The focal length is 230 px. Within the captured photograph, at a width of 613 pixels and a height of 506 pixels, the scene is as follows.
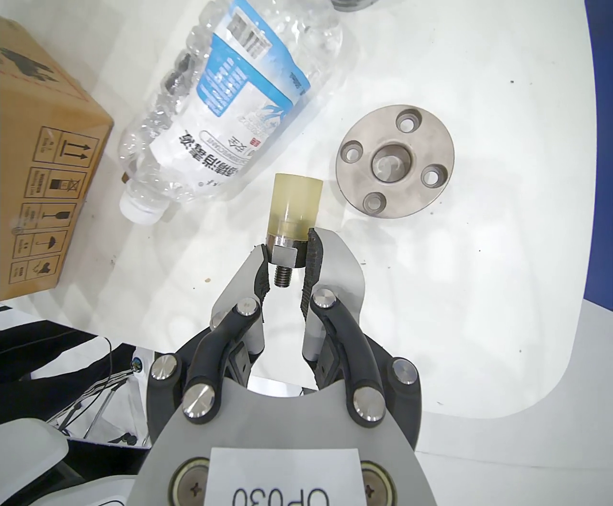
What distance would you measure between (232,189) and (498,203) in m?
0.18

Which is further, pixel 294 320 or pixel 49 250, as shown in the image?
pixel 49 250

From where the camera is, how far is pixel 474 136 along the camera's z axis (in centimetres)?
12.3

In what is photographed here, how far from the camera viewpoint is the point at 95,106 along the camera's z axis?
207mm

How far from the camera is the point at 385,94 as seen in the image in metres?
0.14

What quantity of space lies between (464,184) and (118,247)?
1.001ft

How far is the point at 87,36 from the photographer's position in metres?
0.21

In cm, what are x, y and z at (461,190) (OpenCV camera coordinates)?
(9.8, -3.3, 12.9)

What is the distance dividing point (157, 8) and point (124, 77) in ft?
0.22

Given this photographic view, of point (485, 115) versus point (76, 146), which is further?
point (76, 146)

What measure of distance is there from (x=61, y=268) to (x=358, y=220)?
356 mm

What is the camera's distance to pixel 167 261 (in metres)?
0.21

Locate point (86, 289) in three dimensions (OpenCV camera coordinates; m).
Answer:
(-0.245, 0.050, 0.263)

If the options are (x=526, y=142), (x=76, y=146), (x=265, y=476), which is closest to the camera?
(x=265, y=476)

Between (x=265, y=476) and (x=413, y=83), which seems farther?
(x=413, y=83)

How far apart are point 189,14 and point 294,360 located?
29.0cm

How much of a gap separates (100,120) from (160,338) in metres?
0.22

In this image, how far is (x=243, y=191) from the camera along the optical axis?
0.581 ft

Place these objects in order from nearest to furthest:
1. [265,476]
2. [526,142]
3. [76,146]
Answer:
[265,476]
[526,142]
[76,146]

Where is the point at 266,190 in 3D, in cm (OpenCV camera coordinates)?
(-2.2, -4.2, 17.0)

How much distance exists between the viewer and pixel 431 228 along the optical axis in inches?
5.39

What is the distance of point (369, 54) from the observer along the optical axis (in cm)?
13.5

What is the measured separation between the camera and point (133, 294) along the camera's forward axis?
0.775 ft
